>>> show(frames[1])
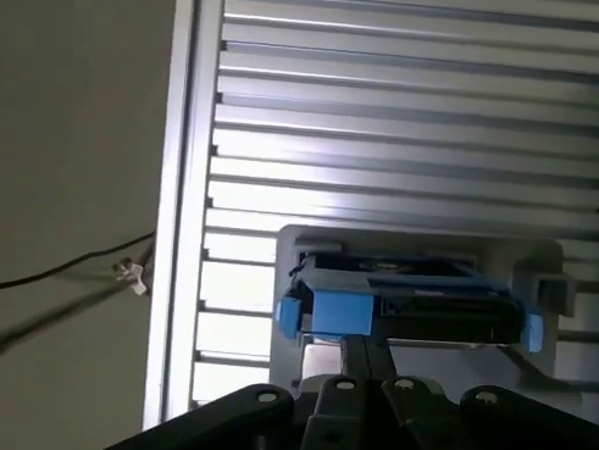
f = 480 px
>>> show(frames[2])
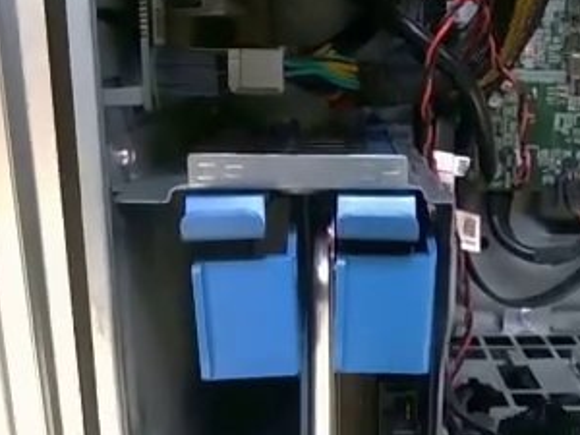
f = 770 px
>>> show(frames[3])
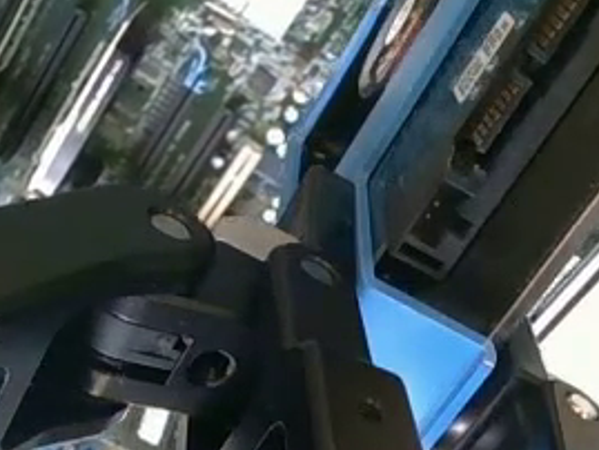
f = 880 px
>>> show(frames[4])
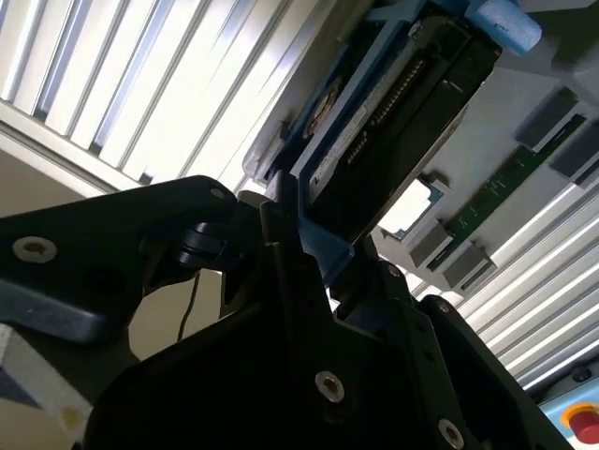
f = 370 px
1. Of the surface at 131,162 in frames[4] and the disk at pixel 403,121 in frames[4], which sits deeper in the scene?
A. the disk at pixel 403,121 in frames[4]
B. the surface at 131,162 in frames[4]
B. the surface at 131,162 in frames[4]
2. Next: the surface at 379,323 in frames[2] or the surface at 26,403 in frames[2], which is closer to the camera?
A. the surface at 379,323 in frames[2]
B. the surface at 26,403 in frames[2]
A. the surface at 379,323 in frames[2]
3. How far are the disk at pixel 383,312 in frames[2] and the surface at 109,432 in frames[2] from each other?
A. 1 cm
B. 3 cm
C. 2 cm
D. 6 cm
D. 6 cm
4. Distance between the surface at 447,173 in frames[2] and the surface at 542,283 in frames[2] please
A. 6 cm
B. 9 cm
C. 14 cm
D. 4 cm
B. 9 cm
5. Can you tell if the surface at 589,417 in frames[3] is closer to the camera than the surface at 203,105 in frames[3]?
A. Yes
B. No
A. Yes
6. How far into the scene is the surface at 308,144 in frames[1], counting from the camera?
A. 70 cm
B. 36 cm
B. 36 cm
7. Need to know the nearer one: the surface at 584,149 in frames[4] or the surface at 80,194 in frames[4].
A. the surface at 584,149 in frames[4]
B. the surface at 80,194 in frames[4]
A. the surface at 584,149 in frames[4]
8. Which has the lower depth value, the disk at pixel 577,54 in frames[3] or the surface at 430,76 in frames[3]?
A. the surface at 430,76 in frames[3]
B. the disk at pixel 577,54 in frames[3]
B. the disk at pixel 577,54 in frames[3]
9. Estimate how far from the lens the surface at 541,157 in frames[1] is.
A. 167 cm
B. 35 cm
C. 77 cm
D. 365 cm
B. 35 cm
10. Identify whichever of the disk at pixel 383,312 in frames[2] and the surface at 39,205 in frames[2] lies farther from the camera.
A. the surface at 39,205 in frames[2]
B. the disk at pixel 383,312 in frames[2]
A. the surface at 39,205 in frames[2]
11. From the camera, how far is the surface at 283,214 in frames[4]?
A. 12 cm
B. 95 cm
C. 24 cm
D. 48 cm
A. 12 cm
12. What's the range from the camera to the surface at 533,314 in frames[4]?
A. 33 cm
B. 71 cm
A. 33 cm
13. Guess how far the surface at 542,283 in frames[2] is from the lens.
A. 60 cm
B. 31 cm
B. 31 cm
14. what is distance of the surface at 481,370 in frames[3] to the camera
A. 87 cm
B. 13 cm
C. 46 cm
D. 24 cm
B. 13 cm
